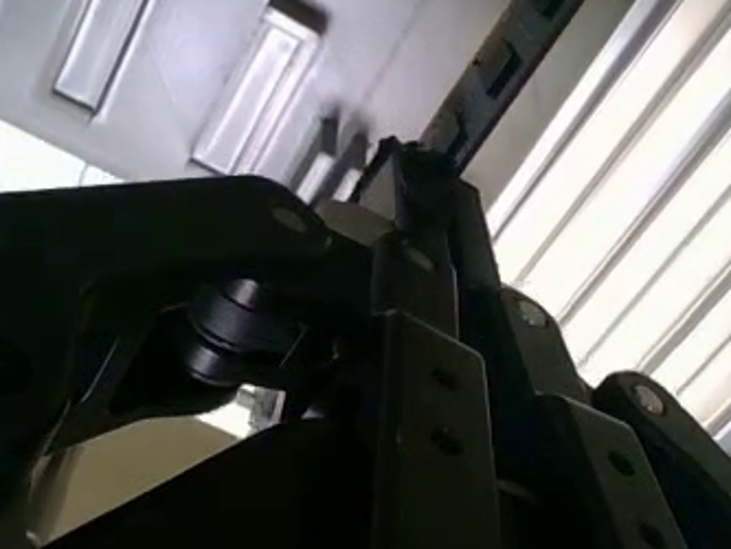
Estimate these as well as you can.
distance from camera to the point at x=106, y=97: 25.5 centimeters
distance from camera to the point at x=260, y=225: 10.3 centimeters
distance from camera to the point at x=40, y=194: 9.0 centimeters
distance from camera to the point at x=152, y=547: 7.0 centimeters
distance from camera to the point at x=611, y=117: 26.4 centimeters
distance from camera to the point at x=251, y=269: 9.8 centimeters
